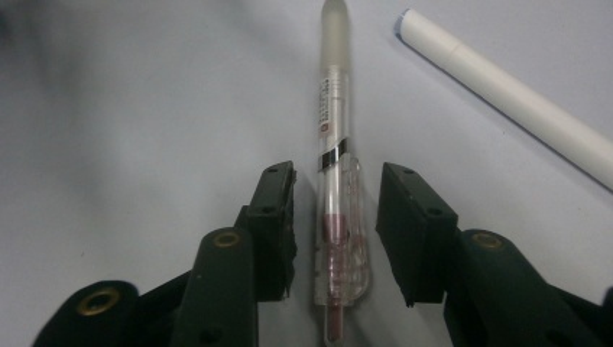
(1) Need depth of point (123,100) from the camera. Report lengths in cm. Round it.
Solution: 13 cm
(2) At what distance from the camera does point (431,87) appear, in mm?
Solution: 133 mm
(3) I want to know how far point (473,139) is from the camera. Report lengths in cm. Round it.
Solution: 12 cm
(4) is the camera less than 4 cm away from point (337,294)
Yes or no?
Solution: no
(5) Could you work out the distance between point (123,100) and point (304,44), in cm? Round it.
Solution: 8 cm
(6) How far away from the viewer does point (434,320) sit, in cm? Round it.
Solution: 10 cm
